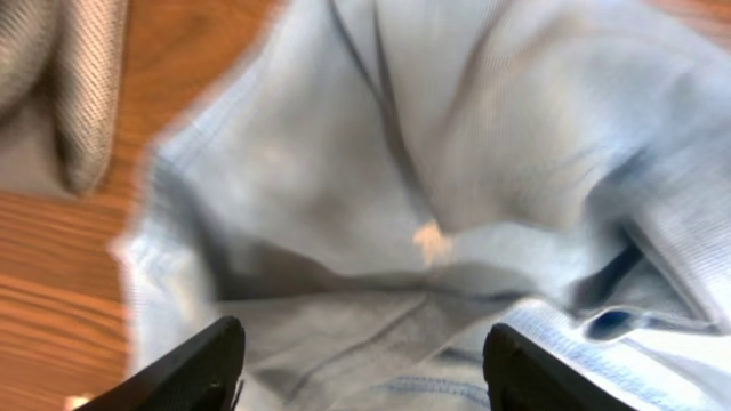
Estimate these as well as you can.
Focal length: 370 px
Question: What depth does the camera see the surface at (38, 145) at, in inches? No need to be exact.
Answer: 5 in

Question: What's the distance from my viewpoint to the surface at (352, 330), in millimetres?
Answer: 143 mm

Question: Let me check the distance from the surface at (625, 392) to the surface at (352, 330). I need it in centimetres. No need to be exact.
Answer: 10 cm

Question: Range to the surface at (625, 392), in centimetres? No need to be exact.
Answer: 13 cm

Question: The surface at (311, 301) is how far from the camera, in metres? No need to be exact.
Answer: 0.14 m

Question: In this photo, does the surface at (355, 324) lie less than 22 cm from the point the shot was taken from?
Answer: yes

